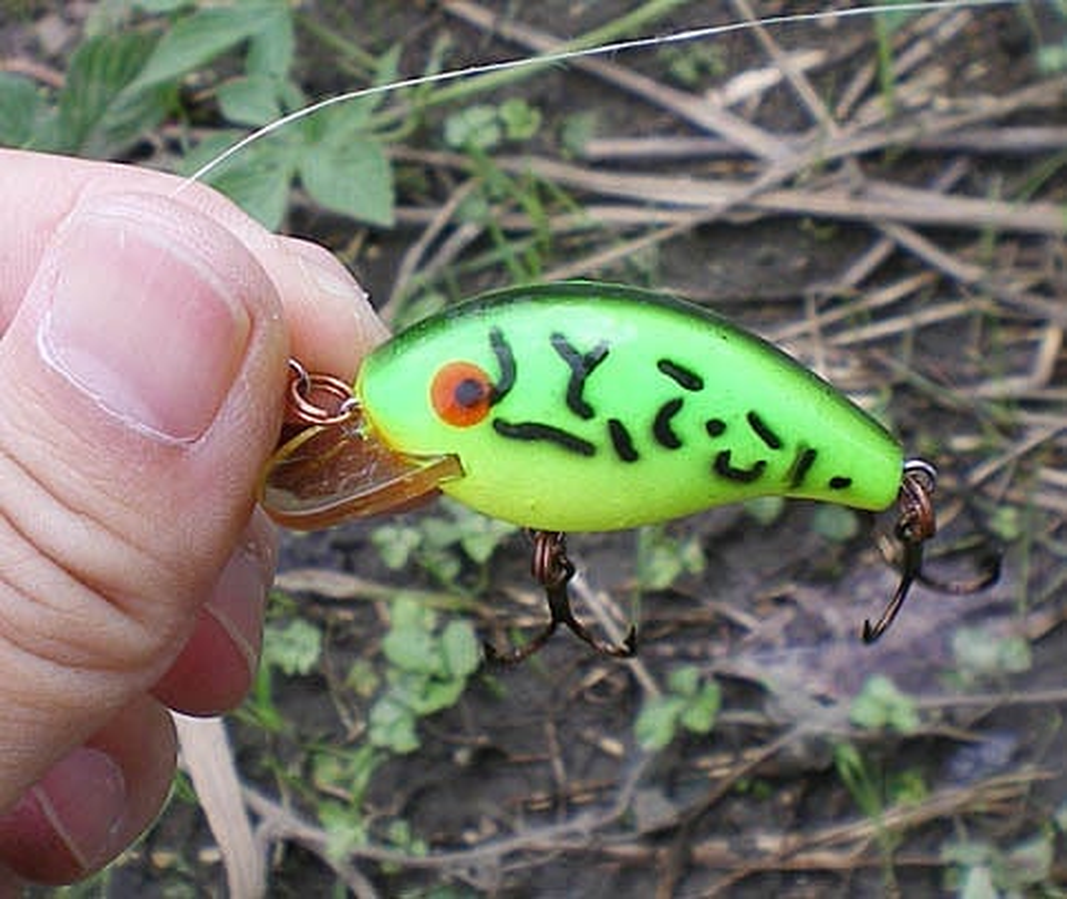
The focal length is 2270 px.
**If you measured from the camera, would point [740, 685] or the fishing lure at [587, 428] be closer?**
The fishing lure at [587, 428].

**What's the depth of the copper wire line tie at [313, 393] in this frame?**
6.4 in.

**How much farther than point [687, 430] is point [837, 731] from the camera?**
3.0 in.

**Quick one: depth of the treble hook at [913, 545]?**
6.0 in.

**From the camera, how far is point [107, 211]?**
5.8 in.

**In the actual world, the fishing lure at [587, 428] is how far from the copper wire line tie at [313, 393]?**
1.0 in.

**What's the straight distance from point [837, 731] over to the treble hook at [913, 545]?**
2.9 in.

